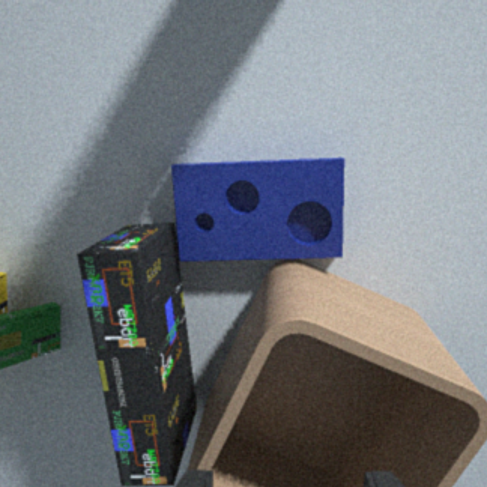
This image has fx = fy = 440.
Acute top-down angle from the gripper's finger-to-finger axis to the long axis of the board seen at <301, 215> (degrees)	3 deg
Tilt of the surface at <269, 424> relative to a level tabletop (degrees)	0 deg
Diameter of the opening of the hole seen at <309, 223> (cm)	3.2 centimetres
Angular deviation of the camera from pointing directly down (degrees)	14 deg
